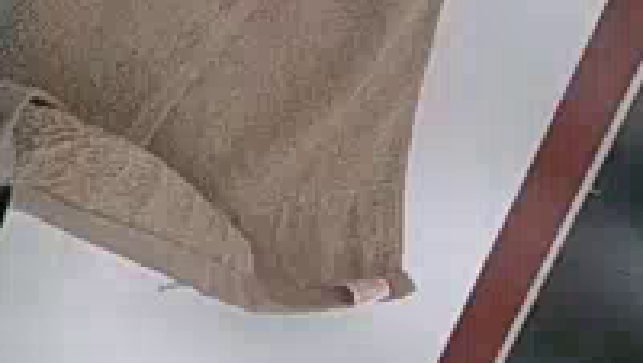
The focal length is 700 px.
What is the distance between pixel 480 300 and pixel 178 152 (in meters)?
2.51

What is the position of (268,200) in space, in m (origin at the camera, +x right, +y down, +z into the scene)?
(-0.029, 0.010, 0.361)

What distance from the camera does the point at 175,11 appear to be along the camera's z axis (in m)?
0.28

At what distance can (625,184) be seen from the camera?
3.33 metres

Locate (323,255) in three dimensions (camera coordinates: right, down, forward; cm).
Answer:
(-0.1, 4.2, 40.2)

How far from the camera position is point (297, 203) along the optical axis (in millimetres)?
385

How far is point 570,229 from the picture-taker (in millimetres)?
3056

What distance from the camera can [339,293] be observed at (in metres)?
0.40

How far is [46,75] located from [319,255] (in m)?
0.20

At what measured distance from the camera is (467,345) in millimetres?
2784

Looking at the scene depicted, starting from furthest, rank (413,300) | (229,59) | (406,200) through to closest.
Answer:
(413,300)
(406,200)
(229,59)

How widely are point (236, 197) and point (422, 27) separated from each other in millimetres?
145

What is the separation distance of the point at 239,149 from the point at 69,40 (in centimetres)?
10.5

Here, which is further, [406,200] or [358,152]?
[406,200]

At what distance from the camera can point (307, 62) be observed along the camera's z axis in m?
0.34

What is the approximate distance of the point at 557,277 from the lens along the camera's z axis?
10.470ft

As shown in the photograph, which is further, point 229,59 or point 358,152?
point 358,152

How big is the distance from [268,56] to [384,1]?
72 mm

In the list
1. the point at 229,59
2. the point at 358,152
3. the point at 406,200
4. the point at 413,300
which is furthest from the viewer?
the point at 413,300

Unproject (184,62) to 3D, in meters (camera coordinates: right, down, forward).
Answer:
(-0.059, -0.051, 0.291)

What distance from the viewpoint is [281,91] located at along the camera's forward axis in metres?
0.34

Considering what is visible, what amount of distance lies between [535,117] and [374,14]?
0.24m
